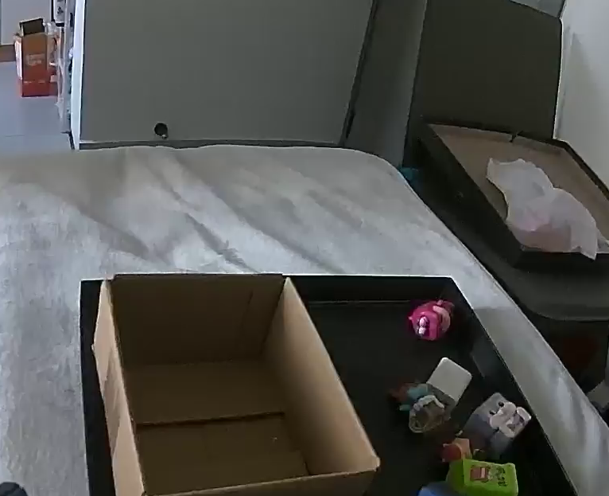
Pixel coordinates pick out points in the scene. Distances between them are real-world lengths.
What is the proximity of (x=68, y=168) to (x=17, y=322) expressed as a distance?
0.347 meters

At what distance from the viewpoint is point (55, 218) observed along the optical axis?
2.228 feet

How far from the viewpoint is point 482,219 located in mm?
906

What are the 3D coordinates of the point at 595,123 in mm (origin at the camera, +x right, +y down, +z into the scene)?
(629, -285, 1150)

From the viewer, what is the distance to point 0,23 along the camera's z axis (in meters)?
2.453

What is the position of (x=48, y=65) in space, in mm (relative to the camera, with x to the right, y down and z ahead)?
(-985, -762, 2137)

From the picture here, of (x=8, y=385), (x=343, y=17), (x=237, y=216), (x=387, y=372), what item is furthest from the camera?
(x=343, y=17)

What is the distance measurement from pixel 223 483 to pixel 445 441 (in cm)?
21.4

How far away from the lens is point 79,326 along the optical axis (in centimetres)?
52.5

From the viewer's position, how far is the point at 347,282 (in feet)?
2.075

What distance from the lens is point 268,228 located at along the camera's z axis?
757 mm

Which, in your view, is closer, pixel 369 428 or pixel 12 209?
pixel 369 428

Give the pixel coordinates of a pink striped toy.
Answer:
(432, 319)

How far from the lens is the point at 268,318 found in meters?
0.487

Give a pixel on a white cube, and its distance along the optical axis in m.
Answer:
(449,379), 0.556 m

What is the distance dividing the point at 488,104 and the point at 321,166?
43.1 cm

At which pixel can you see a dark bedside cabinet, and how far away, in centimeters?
[553,296], 82.1 centimeters

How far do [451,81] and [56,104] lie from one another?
166.7cm

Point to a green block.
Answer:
[483,485]

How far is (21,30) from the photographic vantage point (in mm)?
2083

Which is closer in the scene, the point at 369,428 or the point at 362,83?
the point at 369,428

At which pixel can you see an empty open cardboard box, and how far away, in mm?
[225, 405], 466 mm
